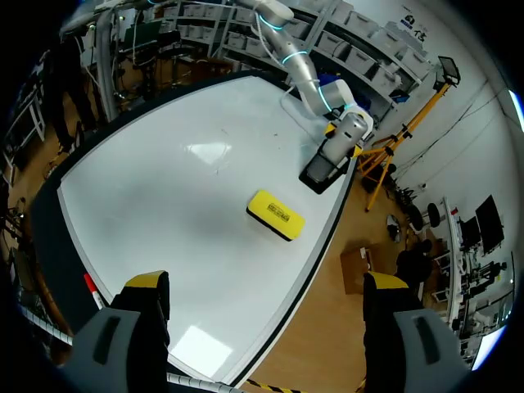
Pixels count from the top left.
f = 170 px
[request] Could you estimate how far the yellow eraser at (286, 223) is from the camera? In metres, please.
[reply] 0.318 m
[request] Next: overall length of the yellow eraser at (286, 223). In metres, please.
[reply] 0.109 m
